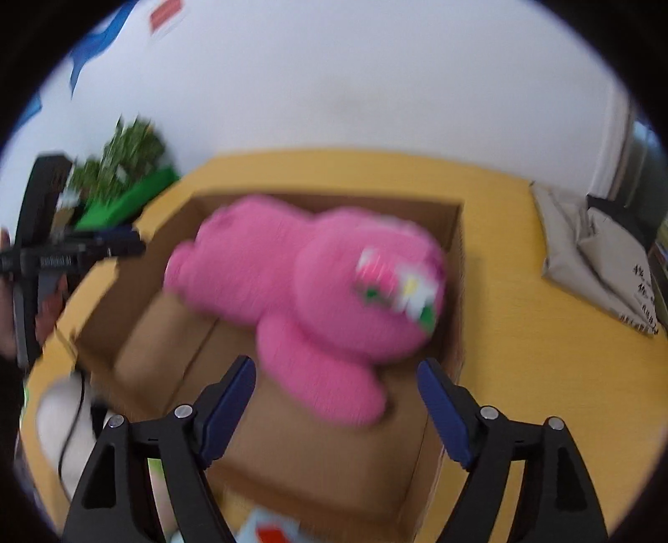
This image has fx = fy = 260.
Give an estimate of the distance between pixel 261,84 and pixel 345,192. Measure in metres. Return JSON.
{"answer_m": 0.64}
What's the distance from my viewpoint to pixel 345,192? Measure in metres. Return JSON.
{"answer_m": 0.30}
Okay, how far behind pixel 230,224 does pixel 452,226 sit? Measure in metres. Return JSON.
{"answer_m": 0.05}
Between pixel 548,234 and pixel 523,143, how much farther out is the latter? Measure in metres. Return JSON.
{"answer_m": 0.14}
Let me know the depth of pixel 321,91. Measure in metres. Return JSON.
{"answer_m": 0.57}
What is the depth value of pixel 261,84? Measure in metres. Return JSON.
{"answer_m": 0.59}
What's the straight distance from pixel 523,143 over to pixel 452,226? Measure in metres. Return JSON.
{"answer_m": 0.48}
